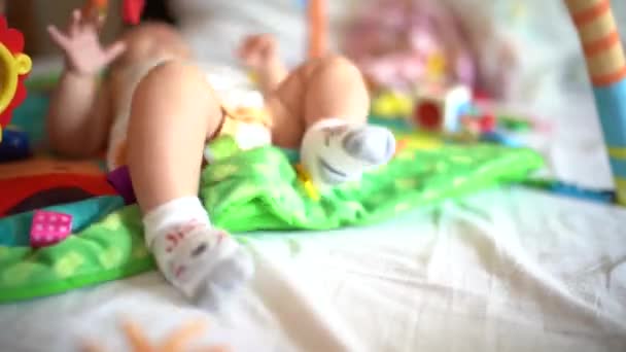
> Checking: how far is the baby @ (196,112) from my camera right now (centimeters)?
~89cm
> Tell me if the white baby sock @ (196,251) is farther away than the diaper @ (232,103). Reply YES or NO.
NO
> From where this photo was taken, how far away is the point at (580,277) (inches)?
~34in
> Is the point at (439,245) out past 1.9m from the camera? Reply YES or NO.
NO
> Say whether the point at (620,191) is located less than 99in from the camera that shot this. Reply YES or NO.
YES
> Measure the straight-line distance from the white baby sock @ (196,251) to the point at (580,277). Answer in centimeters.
~36cm
